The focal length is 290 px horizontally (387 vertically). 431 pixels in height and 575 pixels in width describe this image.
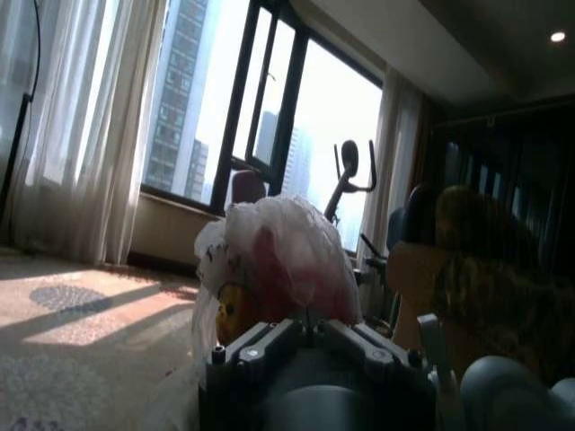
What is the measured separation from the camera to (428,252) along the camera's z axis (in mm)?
1389

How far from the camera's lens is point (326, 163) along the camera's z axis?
134.80 inches

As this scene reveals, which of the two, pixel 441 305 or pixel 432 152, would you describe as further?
pixel 432 152

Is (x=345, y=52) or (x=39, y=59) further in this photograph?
(x=345, y=52)

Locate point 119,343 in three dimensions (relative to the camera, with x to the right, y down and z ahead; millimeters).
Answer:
(-753, 410, 1271)

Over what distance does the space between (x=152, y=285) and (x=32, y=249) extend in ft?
2.766

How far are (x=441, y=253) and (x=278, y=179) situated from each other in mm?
1988

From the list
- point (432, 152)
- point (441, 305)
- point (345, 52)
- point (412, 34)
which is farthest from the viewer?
point (432, 152)

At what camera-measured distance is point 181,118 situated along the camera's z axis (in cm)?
269.1

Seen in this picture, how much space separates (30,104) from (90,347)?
5.328 feet

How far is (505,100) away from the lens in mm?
3375

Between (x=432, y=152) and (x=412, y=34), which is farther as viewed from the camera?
(x=432, y=152)

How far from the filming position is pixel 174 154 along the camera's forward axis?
8.835ft

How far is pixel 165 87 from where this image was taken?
2615mm

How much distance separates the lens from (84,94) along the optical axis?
2.180 meters

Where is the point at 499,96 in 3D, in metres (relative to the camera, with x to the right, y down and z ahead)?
(2.407, -1.065, 3.373)

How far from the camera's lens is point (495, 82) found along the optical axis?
3193mm

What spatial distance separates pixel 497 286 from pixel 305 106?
257.9 centimetres

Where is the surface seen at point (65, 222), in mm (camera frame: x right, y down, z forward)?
(-1689, 20, 2158)

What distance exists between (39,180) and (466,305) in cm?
273.4

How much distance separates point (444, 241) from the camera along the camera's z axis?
57.17 inches

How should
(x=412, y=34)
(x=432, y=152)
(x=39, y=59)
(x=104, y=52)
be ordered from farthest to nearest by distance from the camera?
(x=432, y=152) → (x=412, y=34) → (x=104, y=52) → (x=39, y=59)

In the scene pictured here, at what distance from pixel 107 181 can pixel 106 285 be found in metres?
0.685
